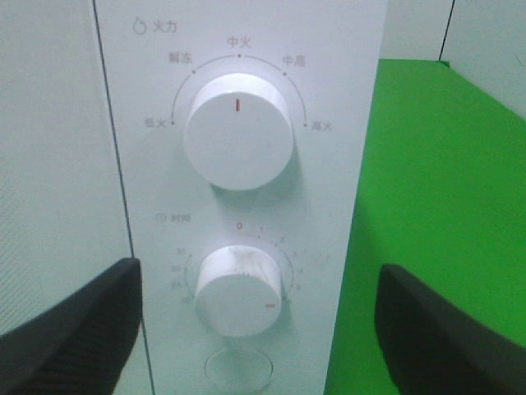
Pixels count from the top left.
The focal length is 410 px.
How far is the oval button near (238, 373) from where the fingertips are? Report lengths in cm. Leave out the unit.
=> 11.9
